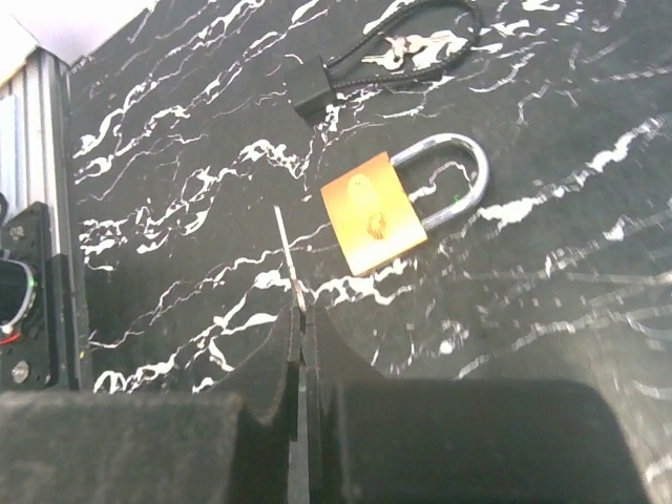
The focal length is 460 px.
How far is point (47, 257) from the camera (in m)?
0.449
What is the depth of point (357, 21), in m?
0.343
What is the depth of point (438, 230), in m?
0.275
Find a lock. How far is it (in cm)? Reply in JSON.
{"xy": [380, 228], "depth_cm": 27.4}
